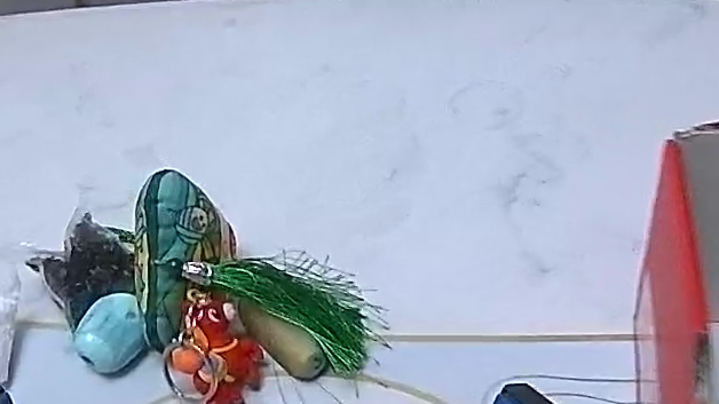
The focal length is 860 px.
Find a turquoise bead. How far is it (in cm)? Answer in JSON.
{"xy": [111, 331], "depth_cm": 38.9}
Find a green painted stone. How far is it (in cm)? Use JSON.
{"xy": [180, 243], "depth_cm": 37.5}
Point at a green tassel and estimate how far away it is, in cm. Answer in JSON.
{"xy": [303, 311], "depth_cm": 37.4}
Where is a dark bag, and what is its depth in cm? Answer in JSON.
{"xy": [86, 271], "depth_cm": 42.0}
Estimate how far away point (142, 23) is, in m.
0.628
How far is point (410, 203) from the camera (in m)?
0.443
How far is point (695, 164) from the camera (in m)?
0.293
